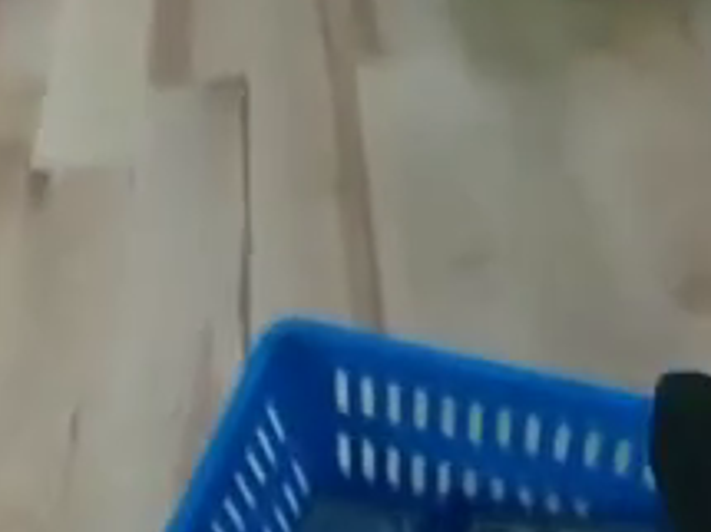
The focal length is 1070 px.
> Determine the distance from pixel (44, 418) to pixel (209, 123). Report lengths in cm. Roughly is fine. Format: JSON
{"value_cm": 15}
> Am I right that pixel (74, 266) is closer to the camera than pixel (524, 34), or not? Format: JSON
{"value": true}
> Is pixel (338, 507) or is pixel (209, 123) the farther one from the camera? Format: JSON
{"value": "pixel (209, 123)"}
> Quick one: depth of pixel (441, 358) (cm)? Roughly is fine. Format: JSON
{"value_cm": 27}
> What's the depth to pixel (44, 418) (cm)? Roughly is fine. Format: JSON
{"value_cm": 33}
> Does pixel (596, 262) sit beyond the 22 centimeters mark from the camera? Format: JSON
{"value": true}
